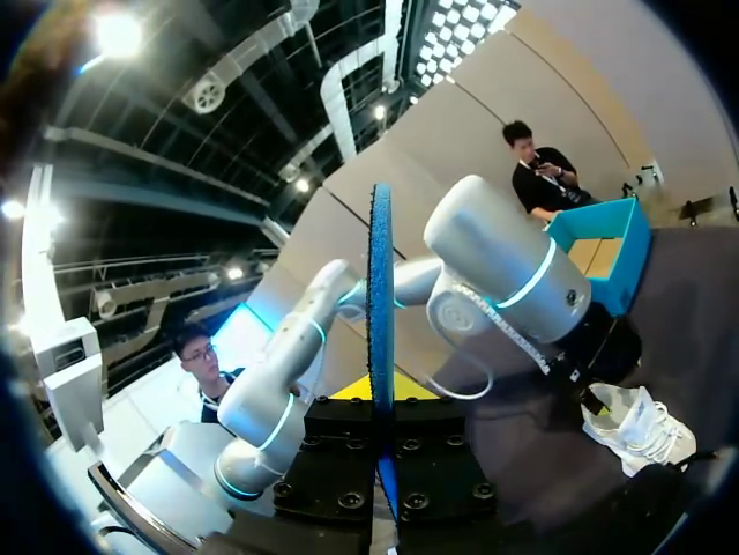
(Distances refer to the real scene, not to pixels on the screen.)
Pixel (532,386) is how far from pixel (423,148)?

My estimate is 1.8 m.

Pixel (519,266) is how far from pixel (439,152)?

My estimate is 1.8 m.

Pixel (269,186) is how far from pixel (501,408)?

My estimate is 6.6 m.

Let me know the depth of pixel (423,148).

Approximately 1.7 m.

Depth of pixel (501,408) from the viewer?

I'd say 0.5 m.

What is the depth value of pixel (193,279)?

4.9 m.

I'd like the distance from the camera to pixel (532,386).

0.5 m or so.

